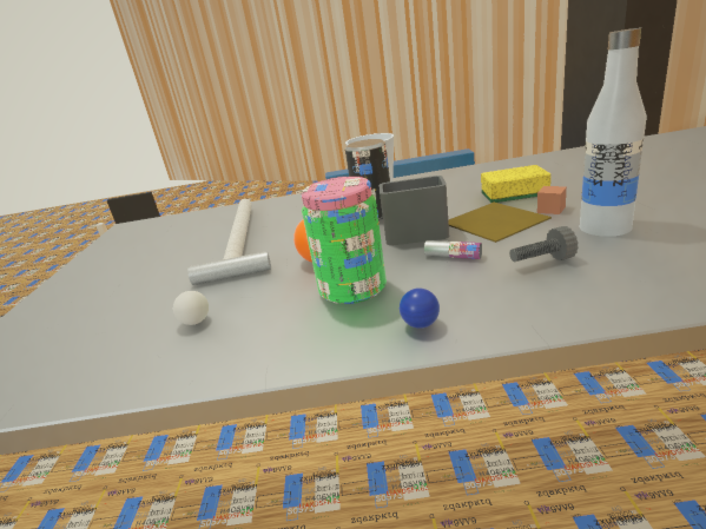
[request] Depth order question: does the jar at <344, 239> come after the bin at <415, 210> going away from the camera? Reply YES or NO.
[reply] NO.
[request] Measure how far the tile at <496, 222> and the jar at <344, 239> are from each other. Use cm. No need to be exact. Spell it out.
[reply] Twenty-nine centimetres.
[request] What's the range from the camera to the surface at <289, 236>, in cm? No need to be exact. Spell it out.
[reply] Seventy-four centimetres.
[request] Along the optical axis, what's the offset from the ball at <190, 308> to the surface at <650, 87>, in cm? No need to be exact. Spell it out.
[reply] Ninety-four centimetres.
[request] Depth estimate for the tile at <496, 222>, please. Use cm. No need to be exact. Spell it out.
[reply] Sixty-six centimetres.
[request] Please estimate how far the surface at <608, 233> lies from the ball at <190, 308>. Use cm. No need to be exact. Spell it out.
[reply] Fifty-two centimetres.
